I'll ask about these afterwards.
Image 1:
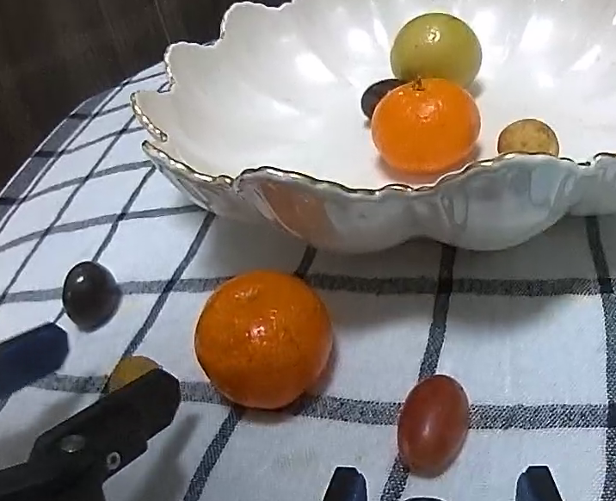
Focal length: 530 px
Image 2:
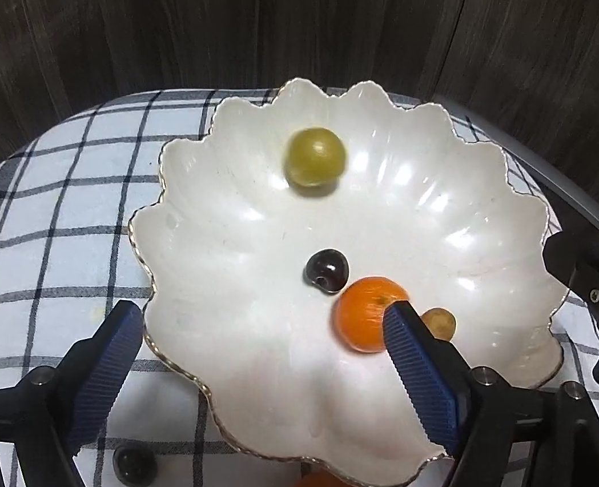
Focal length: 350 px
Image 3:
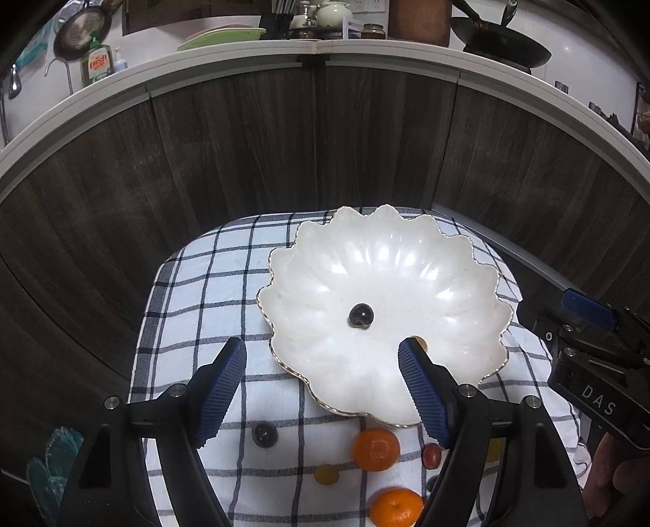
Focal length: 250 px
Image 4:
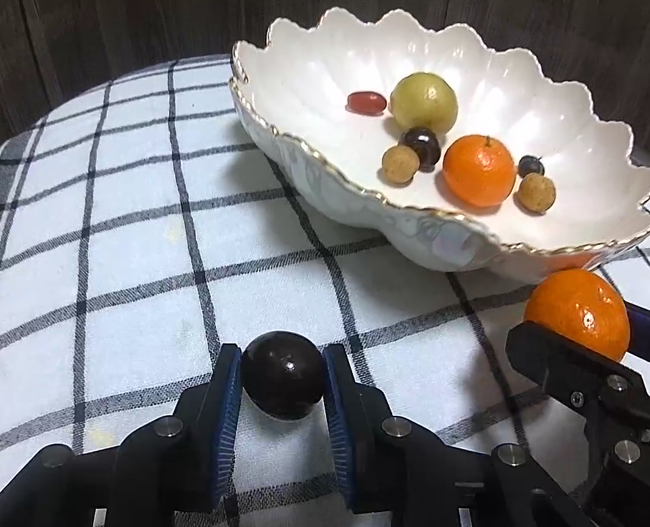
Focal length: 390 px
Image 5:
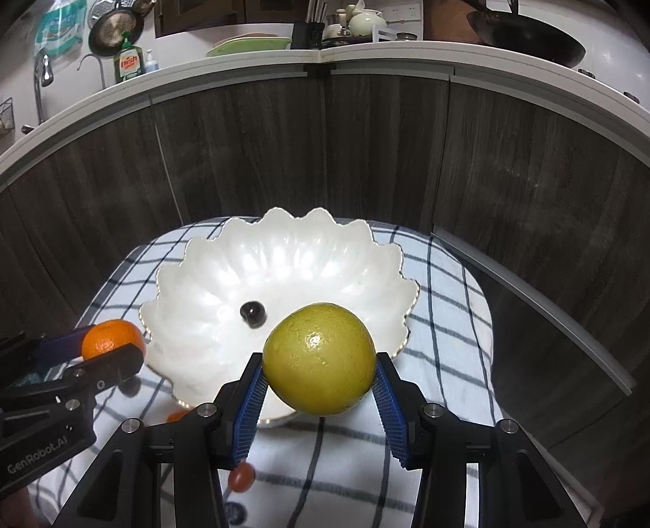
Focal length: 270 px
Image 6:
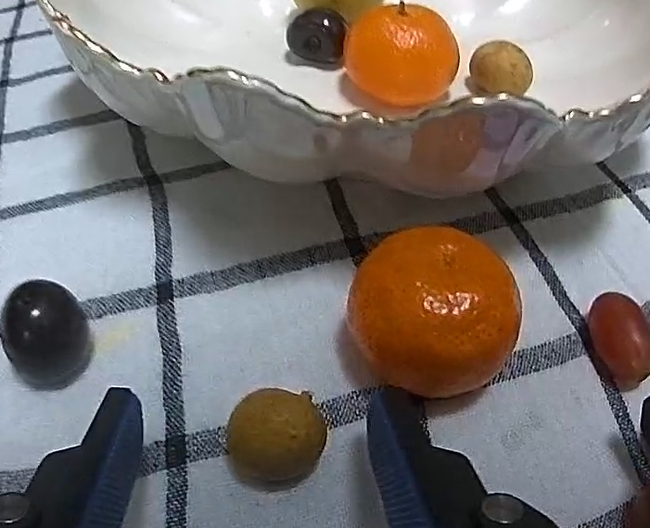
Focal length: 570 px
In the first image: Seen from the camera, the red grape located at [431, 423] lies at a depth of 5.2 inches.
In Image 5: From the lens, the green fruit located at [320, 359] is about 3.5 inches away.
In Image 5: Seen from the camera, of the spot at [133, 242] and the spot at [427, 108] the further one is the spot at [133, 242].
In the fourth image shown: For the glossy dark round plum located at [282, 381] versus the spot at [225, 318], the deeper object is the spot at [225, 318].
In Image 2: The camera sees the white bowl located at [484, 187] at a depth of 10.2 inches.
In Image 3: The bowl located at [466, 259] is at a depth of 11.6 inches.
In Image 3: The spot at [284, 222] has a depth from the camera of 16.7 inches.
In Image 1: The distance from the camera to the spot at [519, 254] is 7.4 inches.
